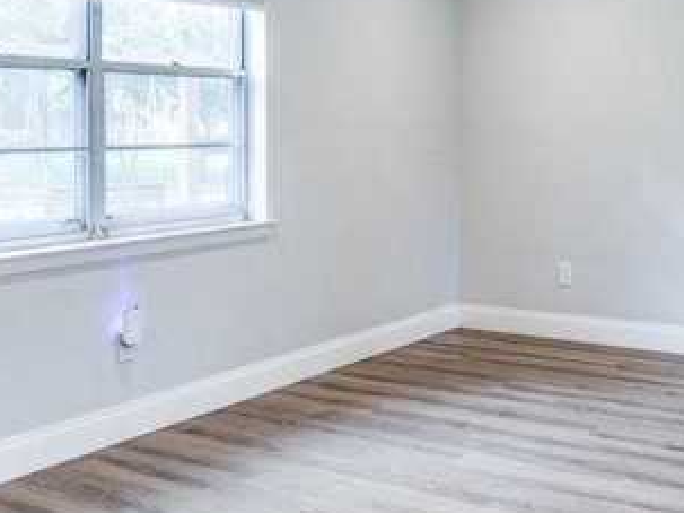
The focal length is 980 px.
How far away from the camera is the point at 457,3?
5.82m

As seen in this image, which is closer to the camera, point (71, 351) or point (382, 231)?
point (71, 351)

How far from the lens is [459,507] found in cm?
330

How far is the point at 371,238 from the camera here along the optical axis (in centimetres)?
533

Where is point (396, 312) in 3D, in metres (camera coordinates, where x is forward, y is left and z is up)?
(5.56, -0.31, -0.31)

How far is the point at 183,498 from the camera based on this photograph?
11.3 ft

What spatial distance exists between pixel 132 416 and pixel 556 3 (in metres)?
3.22

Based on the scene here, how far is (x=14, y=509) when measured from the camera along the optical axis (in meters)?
3.42

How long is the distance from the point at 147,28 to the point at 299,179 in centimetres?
110

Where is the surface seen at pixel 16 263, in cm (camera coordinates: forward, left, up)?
(363, 114, -1)

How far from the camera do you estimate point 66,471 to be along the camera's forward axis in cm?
377

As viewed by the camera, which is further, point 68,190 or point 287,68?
point 287,68

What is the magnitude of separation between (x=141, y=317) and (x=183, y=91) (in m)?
0.99

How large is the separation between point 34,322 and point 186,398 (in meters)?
0.83

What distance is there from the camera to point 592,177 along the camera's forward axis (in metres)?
5.47

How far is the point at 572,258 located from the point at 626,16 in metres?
1.42

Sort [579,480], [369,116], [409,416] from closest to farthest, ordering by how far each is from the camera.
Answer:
[579,480] < [409,416] < [369,116]

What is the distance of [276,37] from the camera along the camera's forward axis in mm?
4615

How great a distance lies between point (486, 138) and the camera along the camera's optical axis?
5.85m

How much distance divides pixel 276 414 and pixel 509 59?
8.50 ft

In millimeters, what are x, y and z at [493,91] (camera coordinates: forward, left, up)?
(5788, -911, 993)

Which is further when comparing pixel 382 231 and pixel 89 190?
pixel 382 231

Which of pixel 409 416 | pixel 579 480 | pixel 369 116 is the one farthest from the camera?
pixel 369 116
